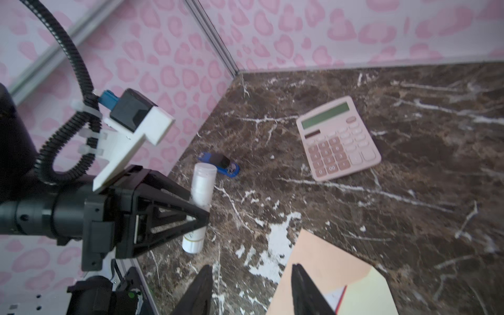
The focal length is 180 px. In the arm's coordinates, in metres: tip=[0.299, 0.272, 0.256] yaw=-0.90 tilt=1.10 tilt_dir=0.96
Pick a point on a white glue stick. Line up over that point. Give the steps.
White glue stick: pixel (205, 171)
Going straight down, the gripper lands at: (327, 269)
Error right in the picture: about -0.076 m
Error up in the picture: about 0.087 m
Picture right, in the arm's axes = (cos(yaw), sin(yaw)) = (cos(-0.90), sin(-0.90)) = (0.622, -0.783)
Picture up, in the arm's axes = (-sin(yaw), cos(yaw)) = (0.783, 0.622)
Move = error right * picture right + error up * picture up = -0.076 * (0.622, -0.783) + 0.087 * (0.783, 0.622) = (0.021, 0.114) m
Target = tip + move = (0.299, 0.272) + (0.021, 0.114) = (0.320, 0.386) m
Distance to move = sqrt(0.021^2 + 0.114^2) = 0.116 m
Lined up before the move (within 0.02 m)? 0.116 >= 0.02, so no
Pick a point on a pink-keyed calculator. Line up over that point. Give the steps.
Pink-keyed calculator: pixel (340, 148)
Going straight down, the gripper lands at: (327, 269)
Error right in the picture: about 0.069 m
Error up in the picture: about 0.189 m
Picture right, in the arm's axes = (cos(yaw), sin(yaw)) = (cos(-0.90), sin(-0.90)) = (0.622, -0.783)
Picture up, in the arm's axes = (-sin(yaw), cos(yaw)) = (0.783, 0.622)
Move = error right * picture right + error up * picture up = 0.069 * (0.622, -0.783) + 0.189 * (0.783, 0.622) = (0.191, 0.064) m
Target = tip + move = (0.299, 0.272) + (0.191, 0.064) = (0.490, 0.336) m
Distance to move = sqrt(0.191^2 + 0.064^2) = 0.201 m
Lined up before the move (within 0.02 m)? 0.201 >= 0.02, so no
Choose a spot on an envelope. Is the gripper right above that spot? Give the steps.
Envelope: pixel (354, 289)
Going straight down, the gripper lands at: (327, 269)
Error right in the picture: about 0.032 m
Error up in the picture: about -0.024 m
Picture right, in the arm's axes = (cos(yaw), sin(yaw)) = (cos(-0.90), sin(-0.90)) = (0.622, -0.783)
Picture up, in the arm's axes = (-sin(yaw), cos(yaw)) = (0.783, 0.622)
Move = error right * picture right + error up * picture up = 0.032 * (0.622, -0.783) + (-0.024) * (0.783, 0.622) = (0.001, -0.040) m
Target = tip + move = (0.299, 0.272) + (0.001, -0.040) = (0.300, 0.232) m
Distance to move = sqrt(0.001^2 + (-0.040)^2) = 0.040 m
Lined up (within 0.02 m)? 0.040 >= 0.02, so no
